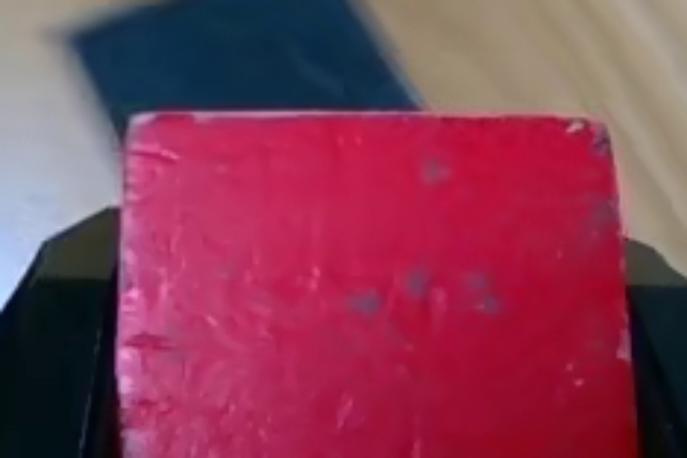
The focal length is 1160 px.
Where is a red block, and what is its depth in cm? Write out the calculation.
Position in the image: (377, 368)
Edge pixels: (115, 368), (632, 368)
Apparent size = 632 − 115 = 517 px
Real size ≈ 4.3 cm
Distance from the camera = focal length × real size / apparent size = 1160 × 4.3 / 517 = 9.6 cm
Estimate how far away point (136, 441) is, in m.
0.096
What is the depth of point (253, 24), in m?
0.195
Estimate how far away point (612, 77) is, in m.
0.189
